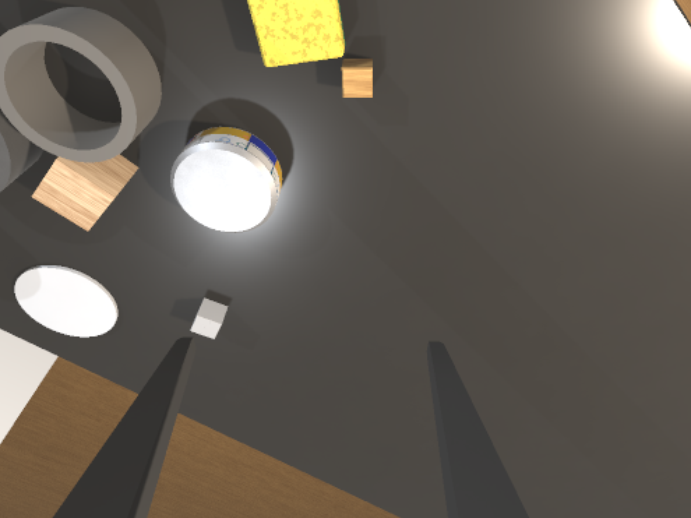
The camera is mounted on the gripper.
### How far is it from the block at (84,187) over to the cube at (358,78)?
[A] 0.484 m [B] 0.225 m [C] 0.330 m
B

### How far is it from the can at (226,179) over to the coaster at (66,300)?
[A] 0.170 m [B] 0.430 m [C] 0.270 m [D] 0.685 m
C

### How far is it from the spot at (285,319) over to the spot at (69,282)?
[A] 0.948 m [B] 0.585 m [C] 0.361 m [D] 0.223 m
D

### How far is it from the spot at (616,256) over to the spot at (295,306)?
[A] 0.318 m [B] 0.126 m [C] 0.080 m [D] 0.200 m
A

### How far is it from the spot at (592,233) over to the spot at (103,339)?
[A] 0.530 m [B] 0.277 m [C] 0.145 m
A

